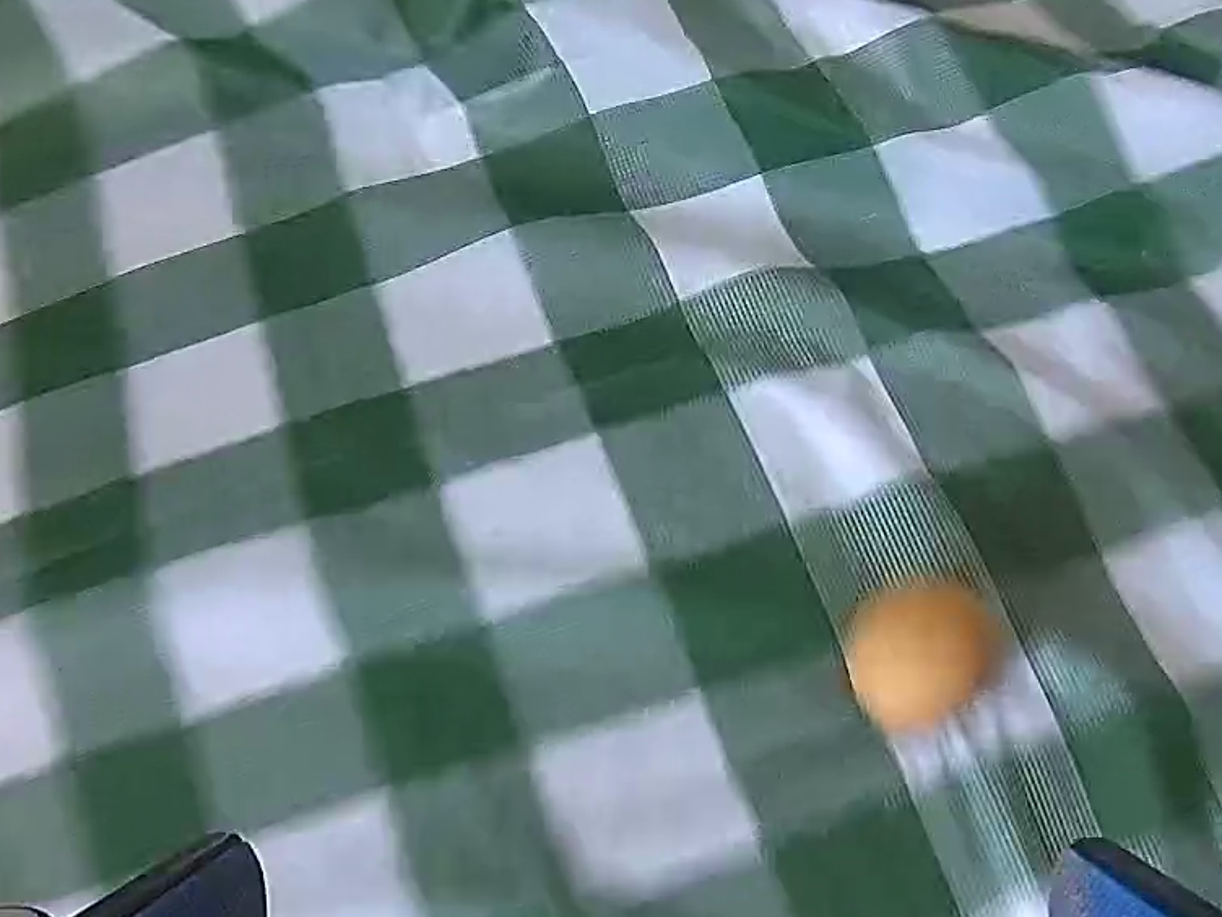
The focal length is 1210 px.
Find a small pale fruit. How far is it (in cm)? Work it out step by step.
Location: (922, 647)
Edges: (852, 686), (991, 617)
Apparent size = sqrt((991 - 852)^2 + (686 - 617)^2) = 155 px
Actual size: about 2.7 cm
Distance = focal length * actual size / apparent size = 1210 * 2.7 / 155 = 21.1 cm
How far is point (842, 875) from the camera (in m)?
0.197
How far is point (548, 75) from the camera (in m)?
0.257
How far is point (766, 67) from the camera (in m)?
0.256
